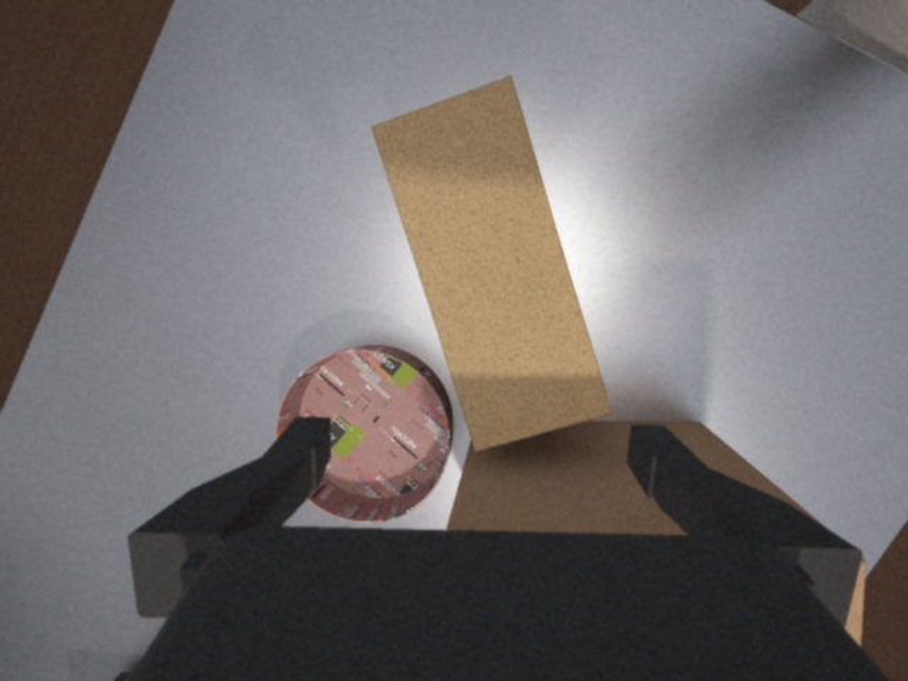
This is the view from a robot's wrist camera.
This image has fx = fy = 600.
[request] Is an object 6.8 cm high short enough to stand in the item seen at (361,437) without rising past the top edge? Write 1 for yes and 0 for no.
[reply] 0
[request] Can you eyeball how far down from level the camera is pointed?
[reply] 81°.
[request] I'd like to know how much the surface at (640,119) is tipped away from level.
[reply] 0°.
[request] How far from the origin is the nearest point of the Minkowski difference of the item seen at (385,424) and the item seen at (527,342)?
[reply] 1.8 cm.
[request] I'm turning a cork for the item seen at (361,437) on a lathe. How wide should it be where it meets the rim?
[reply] 9.7 cm.
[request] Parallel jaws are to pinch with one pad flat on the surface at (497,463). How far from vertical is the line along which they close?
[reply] 90°.
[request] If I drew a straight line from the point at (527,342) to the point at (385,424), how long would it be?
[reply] 13.4 cm.
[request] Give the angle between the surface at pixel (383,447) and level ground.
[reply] 0°.
